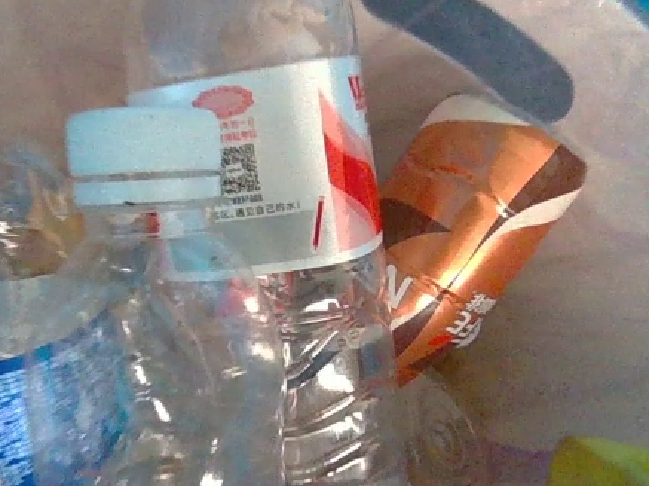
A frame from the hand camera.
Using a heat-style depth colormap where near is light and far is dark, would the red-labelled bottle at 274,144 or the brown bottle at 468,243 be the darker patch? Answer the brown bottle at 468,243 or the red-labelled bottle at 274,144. the brown bottle
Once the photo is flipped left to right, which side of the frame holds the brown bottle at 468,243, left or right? left
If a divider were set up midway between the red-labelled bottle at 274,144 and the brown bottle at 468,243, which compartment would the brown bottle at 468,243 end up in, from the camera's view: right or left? right
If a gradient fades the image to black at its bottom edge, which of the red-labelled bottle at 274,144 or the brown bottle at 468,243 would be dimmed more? the brown bottle
